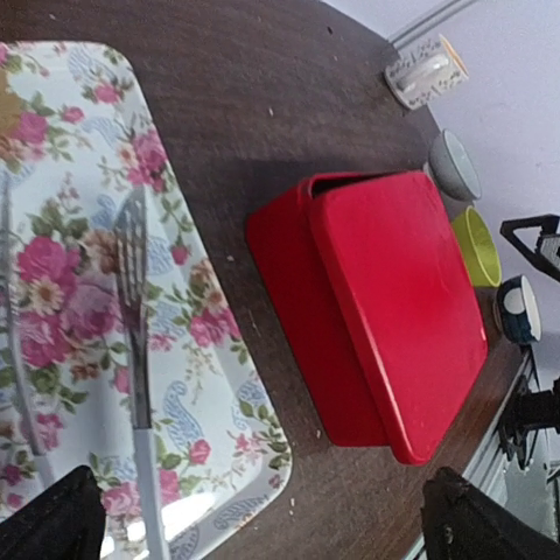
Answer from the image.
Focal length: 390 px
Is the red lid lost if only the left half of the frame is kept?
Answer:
yes
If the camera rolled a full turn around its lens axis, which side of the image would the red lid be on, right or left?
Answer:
right
